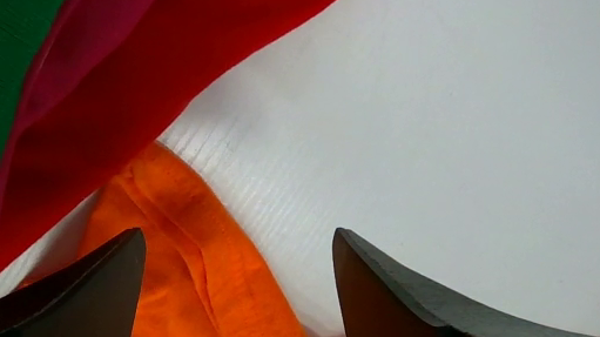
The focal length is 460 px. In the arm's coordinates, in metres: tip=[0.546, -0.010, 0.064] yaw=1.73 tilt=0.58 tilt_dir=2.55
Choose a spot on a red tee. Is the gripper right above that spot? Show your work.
Red tee: at (216, 1)
Where the gripper would land: (196, 185)
Gap right in the image ~ 0.005 m
Gap up in the image ~ 0.069 m
Image right, in the arm's axes = (cos(yaw), sin(yaw)) = (cos(1.73), sin(1.73)) = (-0.159, 0.987)
Image up, in the arm's axes = (-sin(yaw), cos(yaw)) = (-0.987, -0.159)
Move = gap right * image right + gap up * image up = 0.005 * (-0.159, 0.987) + 0.069 * (-0.987, -0.159) = (-0.069, -0.006) m
Goal = tip + move = (0.546, -0.010) + (-0.069, -0.006) = (0.477, -0.016) m
Distance to move = sqrt((-0.069)**2 + (-0.006)**2) = 0.069 m
Lined up (within 0.02 m)? 0.069 >= 0.02, so no
